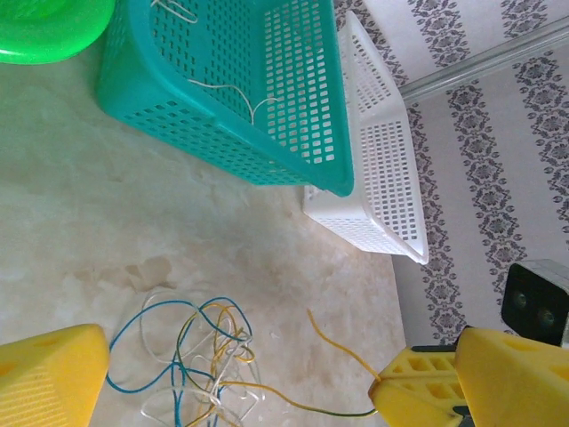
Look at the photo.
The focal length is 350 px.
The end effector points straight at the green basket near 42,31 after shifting 3.9 in to the left and 3.1 in up.
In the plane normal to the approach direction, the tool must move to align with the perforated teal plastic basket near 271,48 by 0.5 in to the left and 2.7 in up.
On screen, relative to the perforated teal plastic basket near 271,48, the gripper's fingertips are lower.
